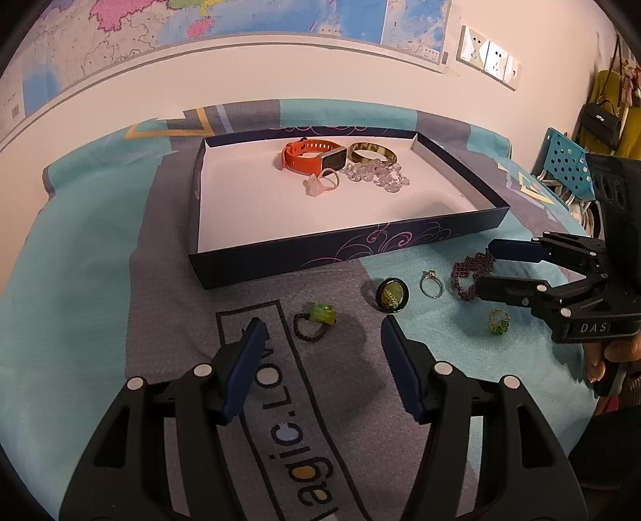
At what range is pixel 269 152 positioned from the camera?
10.42 inches

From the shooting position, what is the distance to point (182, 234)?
0.170 m

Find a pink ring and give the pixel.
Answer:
[321,184]

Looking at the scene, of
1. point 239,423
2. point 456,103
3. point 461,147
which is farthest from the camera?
point 461,147

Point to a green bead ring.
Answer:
(317, 319)

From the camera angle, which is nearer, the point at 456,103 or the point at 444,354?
the point at 444,354

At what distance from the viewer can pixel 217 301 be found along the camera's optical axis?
0.454 ft

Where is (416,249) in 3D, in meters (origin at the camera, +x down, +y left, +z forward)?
(-0.007, -0.075, 0.188)

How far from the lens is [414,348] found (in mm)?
87

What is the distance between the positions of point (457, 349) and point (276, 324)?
0.375 feet

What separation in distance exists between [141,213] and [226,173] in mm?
97

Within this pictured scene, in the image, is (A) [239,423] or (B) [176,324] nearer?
(A) [239,423]

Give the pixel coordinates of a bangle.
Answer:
[371, 152]

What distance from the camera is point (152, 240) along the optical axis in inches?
6.42

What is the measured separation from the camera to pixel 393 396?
0.112 metres

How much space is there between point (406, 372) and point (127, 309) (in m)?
0.165

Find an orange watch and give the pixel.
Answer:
(309, 154)

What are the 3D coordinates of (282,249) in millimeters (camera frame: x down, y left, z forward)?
(-5, 23, 140)

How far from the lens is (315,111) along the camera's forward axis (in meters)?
0.328

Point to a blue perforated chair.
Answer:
(569,160)

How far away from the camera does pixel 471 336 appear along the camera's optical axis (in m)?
0.139

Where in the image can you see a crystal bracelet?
(377, 174)

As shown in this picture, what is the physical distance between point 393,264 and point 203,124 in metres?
0.315
